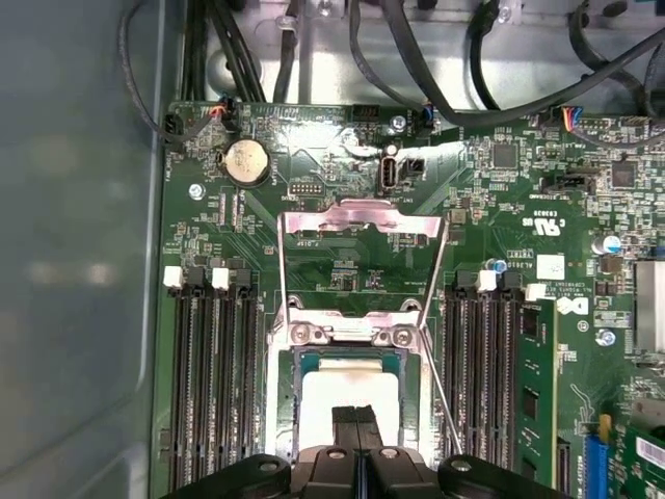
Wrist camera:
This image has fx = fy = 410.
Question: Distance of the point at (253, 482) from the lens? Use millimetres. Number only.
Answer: 91

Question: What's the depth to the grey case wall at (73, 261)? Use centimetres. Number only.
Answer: 13.1

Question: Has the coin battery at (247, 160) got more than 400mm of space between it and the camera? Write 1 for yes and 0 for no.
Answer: 0

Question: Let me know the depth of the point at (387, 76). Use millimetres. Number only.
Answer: 212

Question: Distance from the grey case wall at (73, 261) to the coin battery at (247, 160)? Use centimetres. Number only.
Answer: 8.6

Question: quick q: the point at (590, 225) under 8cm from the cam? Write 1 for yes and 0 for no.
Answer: 0

